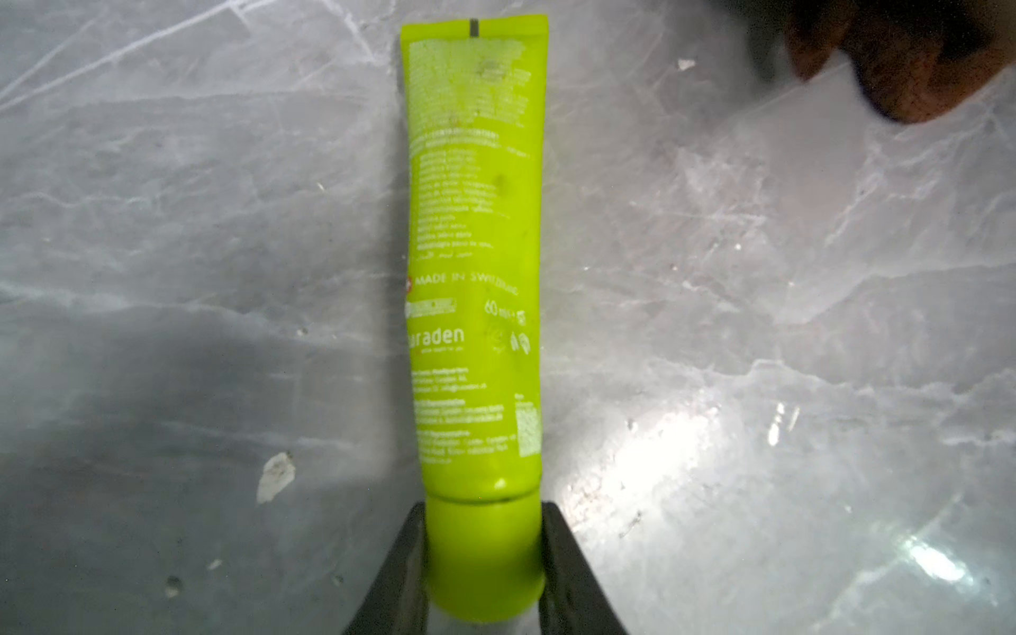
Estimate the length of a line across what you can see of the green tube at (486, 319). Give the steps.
True size ≈ 3.4 cm
Endpoints: (406, 321), (540, 318)
Size in the image = √((540 − 406)² + (321 − 318)²) = 134 px
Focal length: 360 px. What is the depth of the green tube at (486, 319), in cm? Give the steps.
Distance = focal length × true size / size in the image = 360 × 3.4 / 134 = 9.1 cm
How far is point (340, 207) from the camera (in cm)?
10.9
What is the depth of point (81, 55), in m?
0.110
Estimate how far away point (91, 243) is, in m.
0.104
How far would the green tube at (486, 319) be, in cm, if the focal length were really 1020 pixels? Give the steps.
Distance = focal length × true size / size in the image = 1020 × 3.4 / 134 = 25.9 cm
